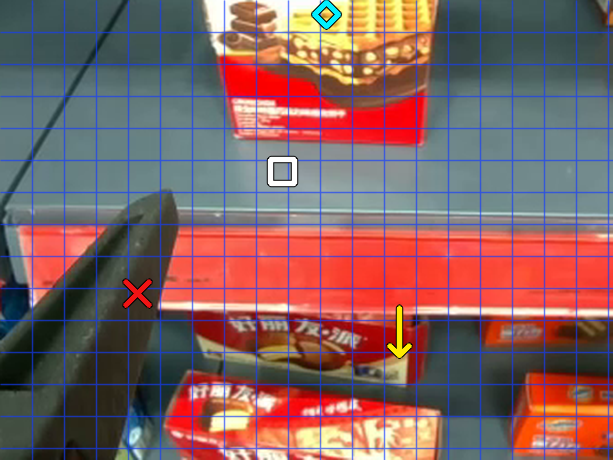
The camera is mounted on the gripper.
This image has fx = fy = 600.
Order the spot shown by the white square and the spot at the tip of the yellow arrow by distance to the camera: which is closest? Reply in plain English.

The closer one is the spot shown by the white square.

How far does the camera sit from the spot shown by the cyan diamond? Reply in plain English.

That's 28.1cm.

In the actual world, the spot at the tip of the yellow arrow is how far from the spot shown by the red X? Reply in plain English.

Around 56.8cm.

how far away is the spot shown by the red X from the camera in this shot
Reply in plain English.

10.2cm from the camera.

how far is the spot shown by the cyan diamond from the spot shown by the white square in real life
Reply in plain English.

My estimate is 8.3cm.

